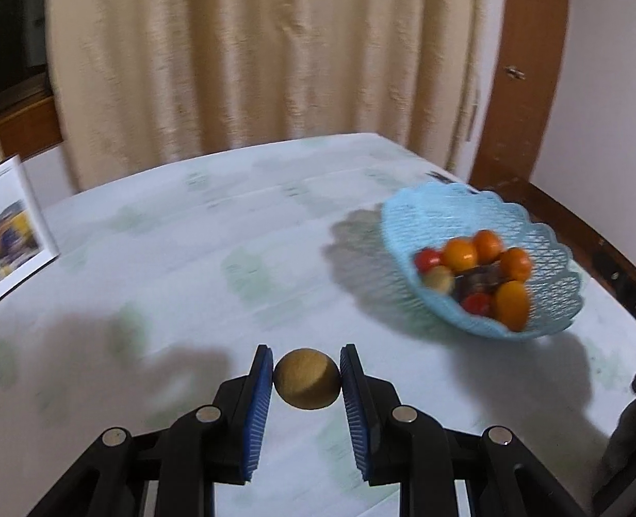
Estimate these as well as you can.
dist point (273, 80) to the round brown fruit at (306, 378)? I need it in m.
0.704 metres
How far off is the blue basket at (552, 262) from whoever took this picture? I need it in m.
0.273 metres
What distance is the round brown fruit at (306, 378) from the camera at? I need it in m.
0.109 metres
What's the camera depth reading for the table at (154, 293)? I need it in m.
0.265 metres
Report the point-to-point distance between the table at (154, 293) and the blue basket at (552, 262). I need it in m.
0.405 metres
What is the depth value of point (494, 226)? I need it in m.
0.334 metres
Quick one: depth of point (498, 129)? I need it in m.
1.430 metres
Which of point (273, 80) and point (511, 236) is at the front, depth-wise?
point (511, 236)
